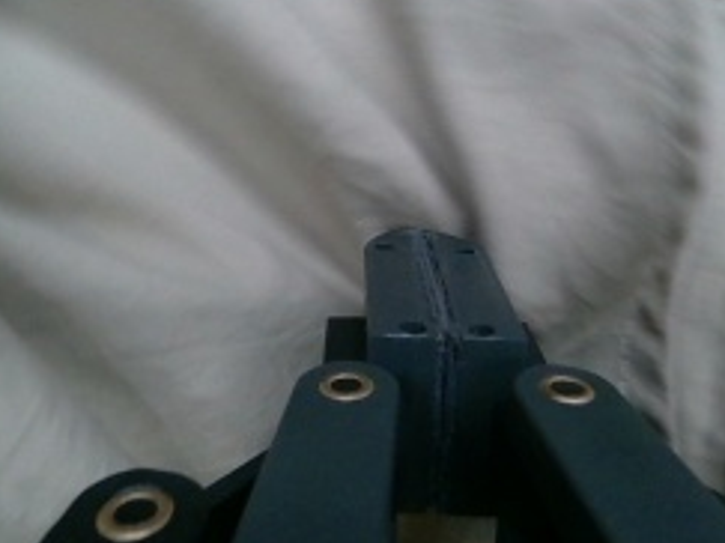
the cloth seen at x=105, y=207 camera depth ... 9.5 centimetres
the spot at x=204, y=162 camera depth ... 10.1 centimetres
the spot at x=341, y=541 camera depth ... 5.1 centimetres
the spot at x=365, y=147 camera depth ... 10.3 centimetres
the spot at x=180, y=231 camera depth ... 9.7 centimetres
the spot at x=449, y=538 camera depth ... 8.3 centimetres
